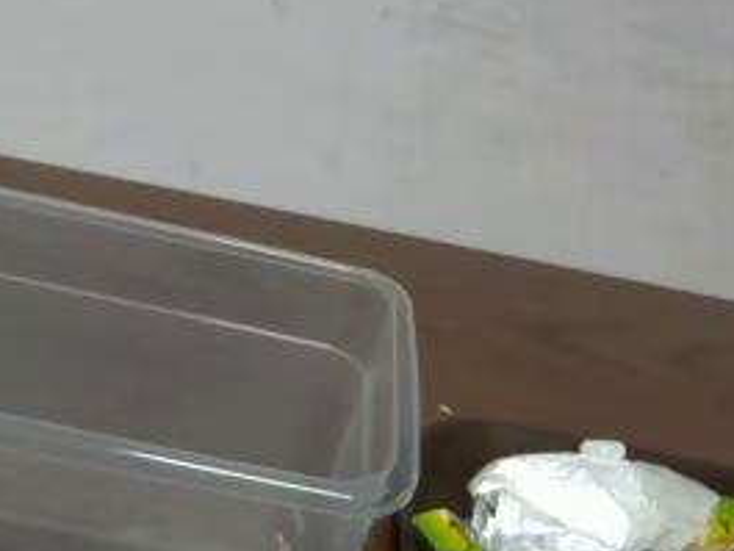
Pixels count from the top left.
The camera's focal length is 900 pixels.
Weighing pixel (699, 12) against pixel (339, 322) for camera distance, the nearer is pixel (339, 322).
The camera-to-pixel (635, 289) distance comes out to 0.636 m.
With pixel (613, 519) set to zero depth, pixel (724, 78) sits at 0.235 m.
